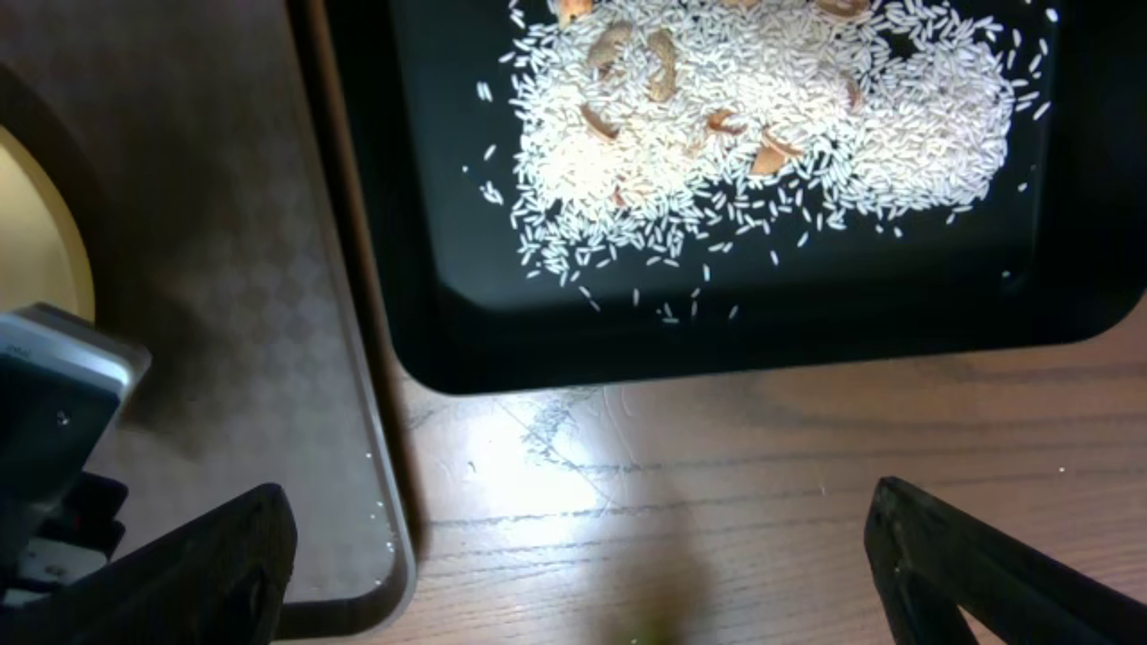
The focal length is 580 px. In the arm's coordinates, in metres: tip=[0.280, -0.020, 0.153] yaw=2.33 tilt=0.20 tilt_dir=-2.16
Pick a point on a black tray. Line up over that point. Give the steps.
Black tray: pixel (1017, 278)
Spot straight below the gripper: (586, 312)
Offset right in the image ≈ 0.178 m
Offset up in the image ≈ 0.018 m
Image right, in the arm's axes = (cos(yaw), sin(yaw)) = (cos(2.33), sin(2.33)) = (-0.688, 0.725)
Image up, in the arm's axes = (-sin(yaw), cos(yaw)) = (-0.725, -0.688)
Move = offset right · image right + offset up · image up = 0.178 · (-0.688, 0.725) + 0.018 · (-0.725, -0.688) = (-0.136, 0.117) m
Target = tip + move = (0.280, -0.020) + (-0.136, 0.117) = (0.144, 0.097) m
Length of the move = √((-0.136)² + 0.117²) = 0.179 m
Lined up before the move (within 0.02 m)? 0.179 ≥ 0.02, so no
